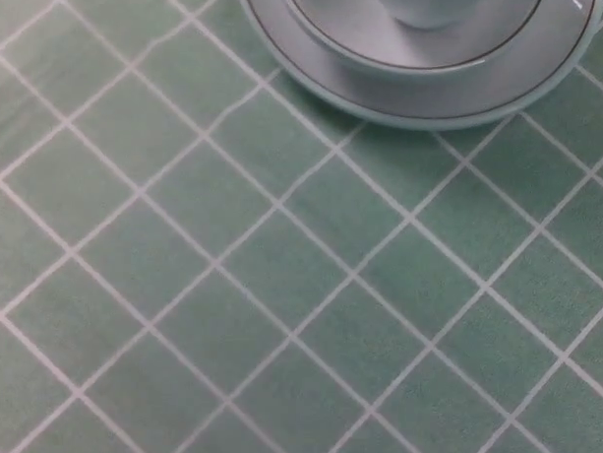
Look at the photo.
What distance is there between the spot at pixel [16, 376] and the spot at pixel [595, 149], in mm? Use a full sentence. The 3D distance between the spot at pixel [16, 376] and the spot at pixel [595, 149] comes to 281 mm.
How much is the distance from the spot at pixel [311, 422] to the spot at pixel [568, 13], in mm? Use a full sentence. distance from the spot at pixel [311, 422] to the spot at pixel [568, 13] is roughly 230 mm
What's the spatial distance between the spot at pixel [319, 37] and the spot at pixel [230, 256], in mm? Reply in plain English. Straight-line distance, the spot at pixel [319, 37] to the spot at pixel [230, 256]: 105 mm.
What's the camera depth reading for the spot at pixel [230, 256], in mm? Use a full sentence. From where the picture was taken, the spot at pixel [230, 256] is about 408 mm away.
